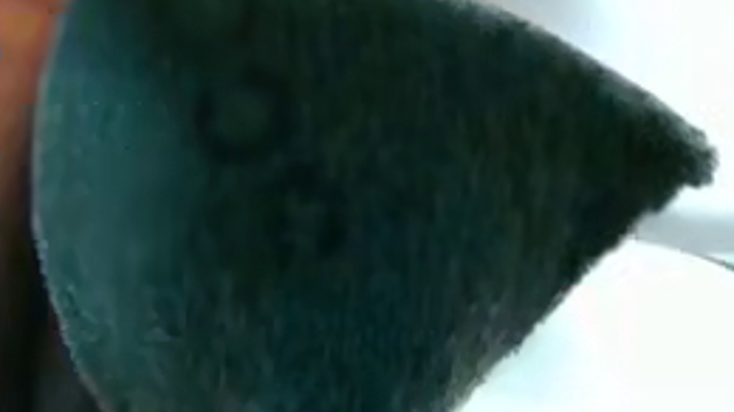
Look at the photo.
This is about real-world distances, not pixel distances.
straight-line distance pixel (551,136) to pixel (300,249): 2.3 cm
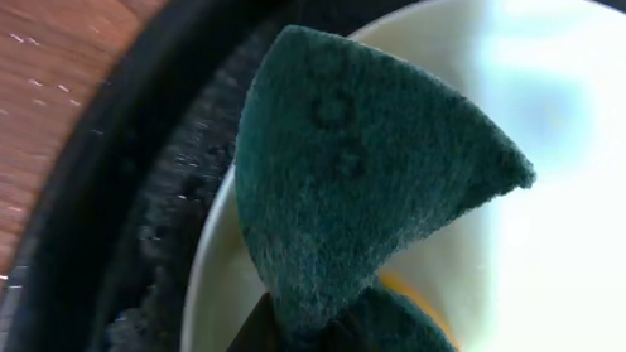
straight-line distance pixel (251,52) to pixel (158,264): 6.5 cm
